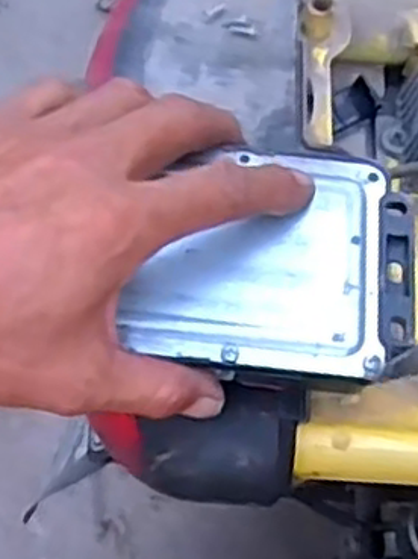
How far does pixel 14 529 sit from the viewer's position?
0.908 m

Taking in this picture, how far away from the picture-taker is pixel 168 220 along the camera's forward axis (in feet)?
0.992

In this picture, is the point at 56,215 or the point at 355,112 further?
the point at 355,112

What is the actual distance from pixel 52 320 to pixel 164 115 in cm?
9.1

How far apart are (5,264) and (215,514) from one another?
2.255ft

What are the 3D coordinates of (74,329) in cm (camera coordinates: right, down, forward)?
(-4.4, 1.6, 29.5)

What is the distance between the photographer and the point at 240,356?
0.333 metres

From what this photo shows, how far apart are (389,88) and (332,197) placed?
162mm

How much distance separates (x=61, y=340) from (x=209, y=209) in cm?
6.7

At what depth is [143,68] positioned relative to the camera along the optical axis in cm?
42.8

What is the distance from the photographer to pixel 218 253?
35.0 cm

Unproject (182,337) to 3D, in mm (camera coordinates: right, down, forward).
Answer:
(-10, 21, 337)

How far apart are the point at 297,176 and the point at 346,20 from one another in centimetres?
14.5

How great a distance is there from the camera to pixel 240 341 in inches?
13.23

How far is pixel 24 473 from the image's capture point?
0.924 m

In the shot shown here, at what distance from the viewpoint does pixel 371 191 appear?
365 millimetres

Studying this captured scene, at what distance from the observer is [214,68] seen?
42.9 cm

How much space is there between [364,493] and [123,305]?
46.2 cm

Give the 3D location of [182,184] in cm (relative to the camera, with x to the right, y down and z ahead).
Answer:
(-0.9, -3.2, 30.9)
